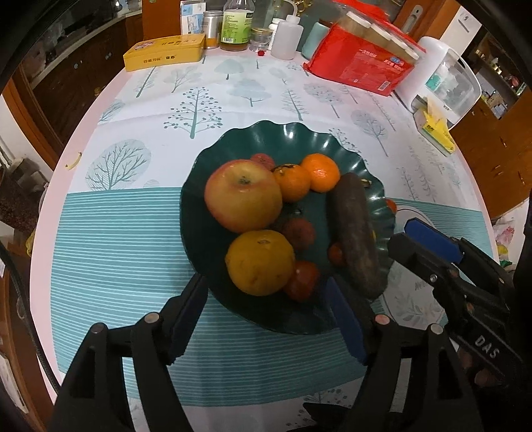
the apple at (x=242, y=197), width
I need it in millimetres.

Just about 58 millimetres.

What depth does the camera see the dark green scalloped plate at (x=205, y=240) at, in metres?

Estimated at 0.175 metres.

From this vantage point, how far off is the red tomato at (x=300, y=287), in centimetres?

Looks like 16.6 centimetres.

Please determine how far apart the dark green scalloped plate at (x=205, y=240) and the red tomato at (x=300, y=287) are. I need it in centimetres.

Roughly 9.1 centimetres.

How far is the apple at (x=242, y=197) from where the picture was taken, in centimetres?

The camera is 14.7 centimetres from the apple at (x=242, y=197).

